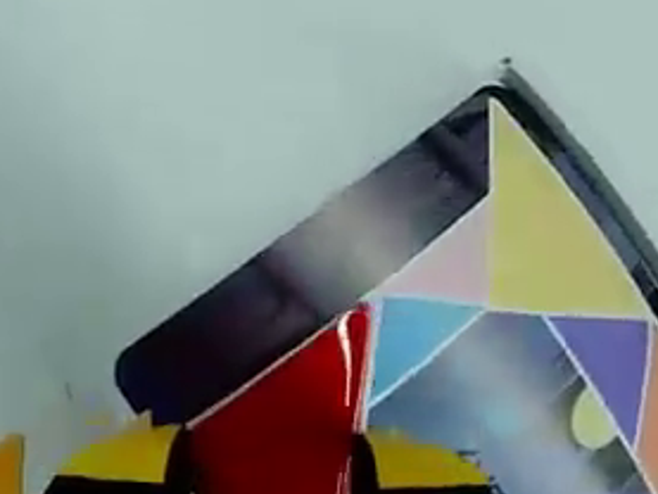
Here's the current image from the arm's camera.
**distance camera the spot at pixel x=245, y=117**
That's 14.9cm.

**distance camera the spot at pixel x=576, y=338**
That's 13.1cm.

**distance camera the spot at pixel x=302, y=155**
That's 14.8cm.

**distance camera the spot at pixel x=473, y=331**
That's 12.9cm.

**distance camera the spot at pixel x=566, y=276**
That's 13.4cm.

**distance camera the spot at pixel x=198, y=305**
That's 13.8cm.

